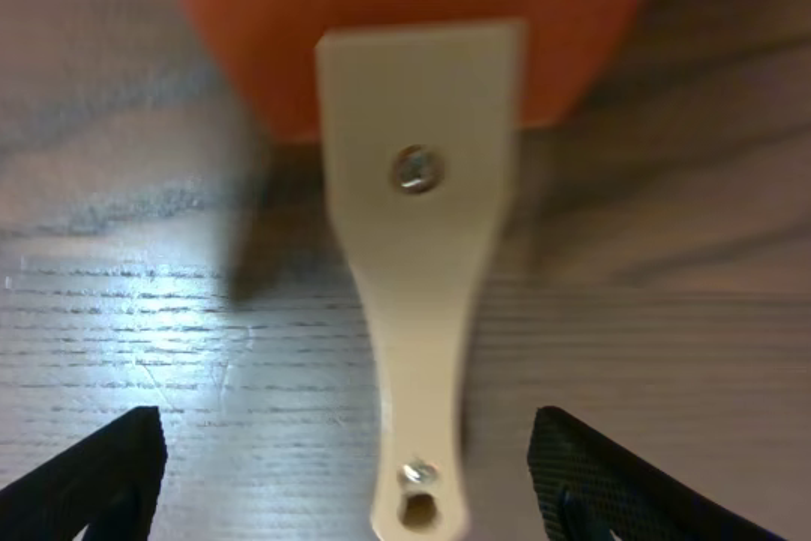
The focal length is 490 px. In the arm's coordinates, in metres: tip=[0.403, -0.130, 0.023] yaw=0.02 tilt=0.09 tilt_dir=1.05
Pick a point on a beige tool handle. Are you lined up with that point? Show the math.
Beige tool handle: at (416, 81)
Going straight down, the gripper lands at: (338, 362)
Offset right in the picture ≈ 0.011 m
Offset up in the picture ≈ 0.067 m
Picture right, in the arm's axes = (cos(yaw), sin(yaw)) = (cos(0.02), sin(0.02)) = (1.000, 0.020)
Picture up, in the arm's axes = (-sin(yaw), cos(yaw)) = (-0.020, 1.000)
Move = offset right × picture right + offset up × picture up = 0.011 × (1.000, 0.020) + 0.067 × (-0.020, 1.000) = (0.010, 0.067) m
Goal = tip + move = (0.403, -0.130) + (0.010, 0.067) = (0.413, -0.063) m
Distance to move = √(0.010² + 0.067²) = 0.068 m
Lined up (within 0.02 m)? 0.068 ≥ 0.02, so no
